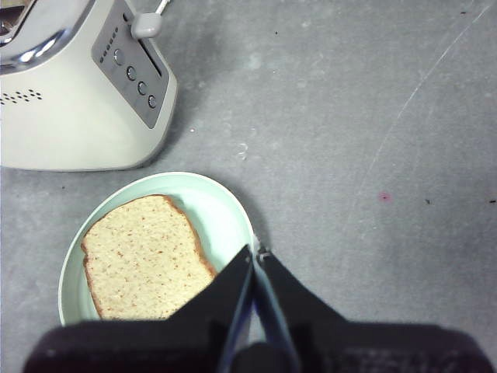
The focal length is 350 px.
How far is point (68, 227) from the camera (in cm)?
40.9
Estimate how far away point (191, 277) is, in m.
0.322
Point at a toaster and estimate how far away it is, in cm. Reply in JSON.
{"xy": [88, 92], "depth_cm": 30.5}
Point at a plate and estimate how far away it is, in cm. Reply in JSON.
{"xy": [214, 211], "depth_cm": 36.7}
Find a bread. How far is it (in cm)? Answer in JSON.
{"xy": [147, 266], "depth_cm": 33.4}
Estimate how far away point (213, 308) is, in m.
0.083
